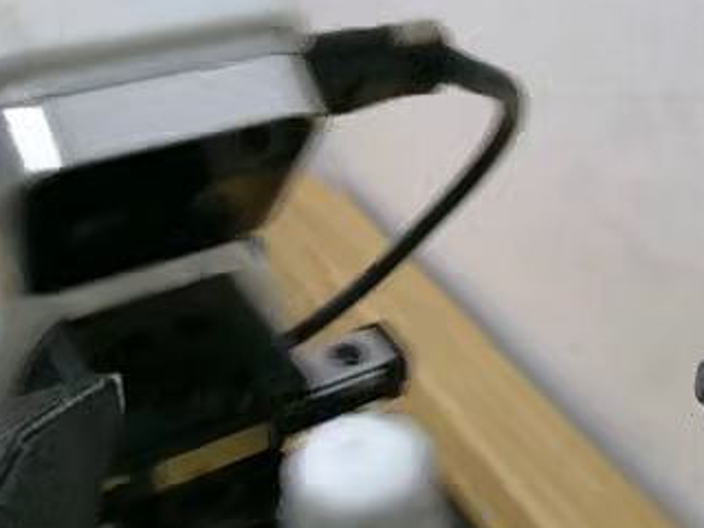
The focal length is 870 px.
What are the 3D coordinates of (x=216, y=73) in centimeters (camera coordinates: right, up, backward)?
(-1.7, 2.5, -11.2)

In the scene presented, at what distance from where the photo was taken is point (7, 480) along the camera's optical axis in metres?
0.071

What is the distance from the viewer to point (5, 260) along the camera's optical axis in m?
0.123

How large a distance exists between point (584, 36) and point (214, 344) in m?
0.311

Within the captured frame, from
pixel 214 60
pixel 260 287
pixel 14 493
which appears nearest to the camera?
pixel 14 493

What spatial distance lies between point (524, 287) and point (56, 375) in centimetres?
40.9

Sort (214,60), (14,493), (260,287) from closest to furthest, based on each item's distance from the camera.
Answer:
(14,493), (214,60), (260,287)

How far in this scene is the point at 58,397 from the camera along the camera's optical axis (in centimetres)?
8.8

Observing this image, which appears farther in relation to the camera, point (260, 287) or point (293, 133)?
point (260, 287)

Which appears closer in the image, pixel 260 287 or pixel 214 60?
pixel 214 60

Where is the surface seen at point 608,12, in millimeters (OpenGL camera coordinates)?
(112, 110, -379)

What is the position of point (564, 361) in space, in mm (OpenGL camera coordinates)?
(126, -59, -505)

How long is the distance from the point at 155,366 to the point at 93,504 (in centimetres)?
4.8

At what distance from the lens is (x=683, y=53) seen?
13.56 inches

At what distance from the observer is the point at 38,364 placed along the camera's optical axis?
145 mm

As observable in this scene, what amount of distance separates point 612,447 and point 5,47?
0.443m

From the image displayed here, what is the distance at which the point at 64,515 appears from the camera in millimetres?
83

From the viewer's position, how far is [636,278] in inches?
16.39

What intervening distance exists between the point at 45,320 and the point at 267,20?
0.205ft

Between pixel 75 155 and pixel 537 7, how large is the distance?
1.196 ft

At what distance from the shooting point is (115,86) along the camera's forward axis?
107mm

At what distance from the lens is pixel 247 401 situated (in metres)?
0.137
